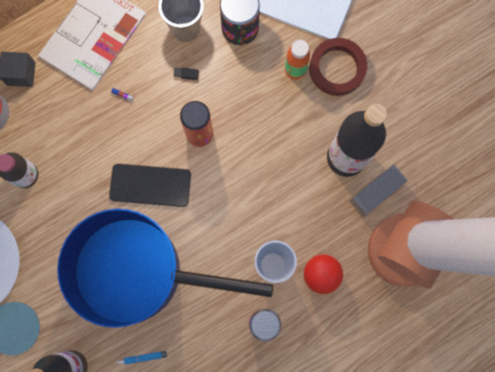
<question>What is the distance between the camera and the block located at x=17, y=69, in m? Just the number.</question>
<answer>1.29</answer>
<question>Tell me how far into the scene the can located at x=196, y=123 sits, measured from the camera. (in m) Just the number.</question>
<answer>1.18</answer>
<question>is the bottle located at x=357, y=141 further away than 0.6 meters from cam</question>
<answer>Yes</answer>
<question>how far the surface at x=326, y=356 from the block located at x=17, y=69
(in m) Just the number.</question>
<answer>0.78</answer>
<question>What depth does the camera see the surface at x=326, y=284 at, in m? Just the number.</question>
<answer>1.21</answer>
